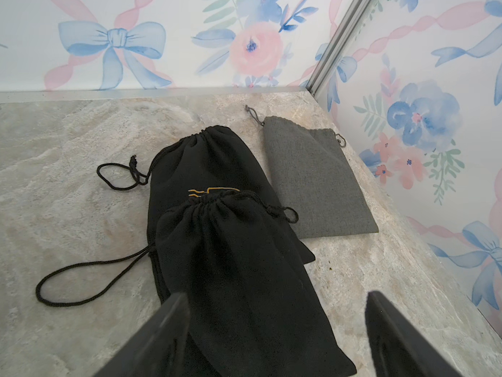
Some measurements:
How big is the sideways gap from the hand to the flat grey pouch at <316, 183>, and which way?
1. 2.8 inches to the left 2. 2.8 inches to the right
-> 2
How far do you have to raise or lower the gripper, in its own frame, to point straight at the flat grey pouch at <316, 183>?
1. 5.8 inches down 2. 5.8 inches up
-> 1
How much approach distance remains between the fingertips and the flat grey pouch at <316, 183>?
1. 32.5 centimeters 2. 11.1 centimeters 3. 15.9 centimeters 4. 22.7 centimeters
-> 1
